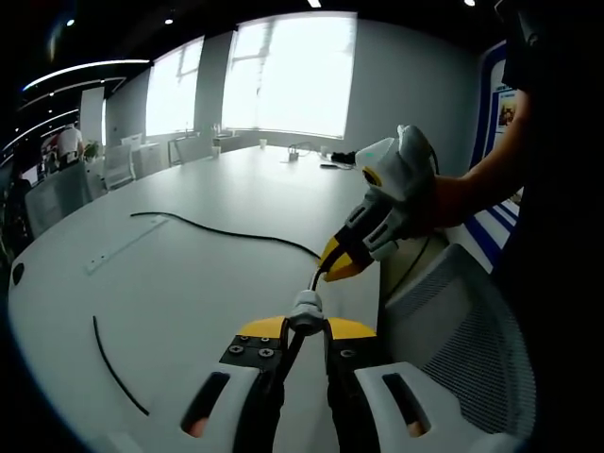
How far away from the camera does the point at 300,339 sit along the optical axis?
10.8 centimetres

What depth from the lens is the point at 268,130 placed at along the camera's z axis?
2496 millimetres

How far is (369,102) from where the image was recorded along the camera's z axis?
1909 millimetres

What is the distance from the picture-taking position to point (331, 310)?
302 millimetres

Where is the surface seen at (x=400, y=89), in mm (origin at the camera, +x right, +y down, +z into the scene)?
(1097, -1608, 1690)

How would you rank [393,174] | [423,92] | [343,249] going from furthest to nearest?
[423,92], [343,249], [393,174]

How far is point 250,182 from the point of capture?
2.681 feet

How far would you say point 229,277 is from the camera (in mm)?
337

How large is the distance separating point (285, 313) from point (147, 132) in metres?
5.33

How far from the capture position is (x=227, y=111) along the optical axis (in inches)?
102.31

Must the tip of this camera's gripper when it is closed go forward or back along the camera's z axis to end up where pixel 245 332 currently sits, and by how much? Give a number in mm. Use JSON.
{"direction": "back", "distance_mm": 27}

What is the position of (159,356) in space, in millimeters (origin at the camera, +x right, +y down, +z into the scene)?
(-198, 174, 175)

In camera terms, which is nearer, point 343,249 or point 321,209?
point 343,249

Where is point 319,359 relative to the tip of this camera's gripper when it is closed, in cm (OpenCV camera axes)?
(1.5, 11.5, 10.9)

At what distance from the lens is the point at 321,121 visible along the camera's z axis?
228.1 cm

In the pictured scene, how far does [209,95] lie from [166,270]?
3.45 m

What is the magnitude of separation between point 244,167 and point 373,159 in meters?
1.01

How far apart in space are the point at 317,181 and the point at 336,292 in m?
0.68

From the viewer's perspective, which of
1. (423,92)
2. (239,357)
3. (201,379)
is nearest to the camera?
(201,379)

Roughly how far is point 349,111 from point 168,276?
2425 mm

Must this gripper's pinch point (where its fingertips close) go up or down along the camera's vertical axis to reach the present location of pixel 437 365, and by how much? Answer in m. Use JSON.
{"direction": "down", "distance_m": 0.108}

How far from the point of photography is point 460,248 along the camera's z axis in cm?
21.4

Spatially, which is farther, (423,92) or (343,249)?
(423,92)

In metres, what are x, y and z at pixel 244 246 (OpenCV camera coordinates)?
(-0.134, 0.040, 0.426)

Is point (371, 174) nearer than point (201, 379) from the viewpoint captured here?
No

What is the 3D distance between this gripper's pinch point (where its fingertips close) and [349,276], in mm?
127

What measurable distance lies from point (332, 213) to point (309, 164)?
0.76 meters
